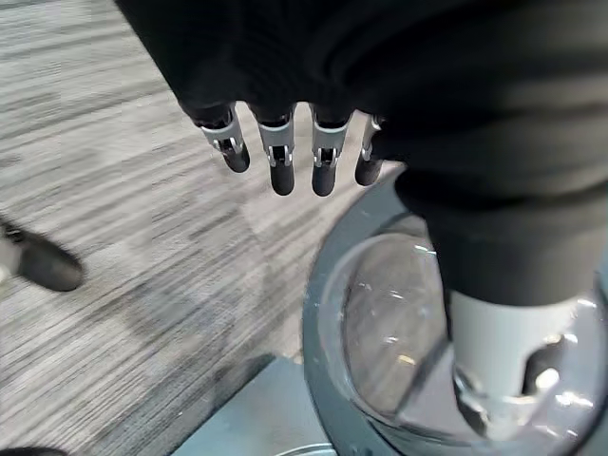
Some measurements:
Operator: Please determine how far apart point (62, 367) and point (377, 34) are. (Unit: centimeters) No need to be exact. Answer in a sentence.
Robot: The direct distance between point (62, 367) and point (377, 34) works out to 62 cm.
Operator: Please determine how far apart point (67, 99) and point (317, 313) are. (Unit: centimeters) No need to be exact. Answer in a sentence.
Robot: The direct distance between point (67, 99) and point (317, 313) works out to 51 cm.
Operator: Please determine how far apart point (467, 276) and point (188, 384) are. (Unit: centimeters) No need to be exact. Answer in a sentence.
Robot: The direct distance between point (467, 276) and point (188, 384) works out to 64 cm.
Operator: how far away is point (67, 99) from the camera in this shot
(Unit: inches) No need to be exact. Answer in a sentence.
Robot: Point (67, 99) sits 18 in from the camera.
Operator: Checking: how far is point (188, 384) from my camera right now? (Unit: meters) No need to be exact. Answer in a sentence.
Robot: Point (188, 384) has a depth from the camera of 0.58 m.
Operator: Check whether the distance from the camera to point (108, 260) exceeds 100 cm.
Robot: no
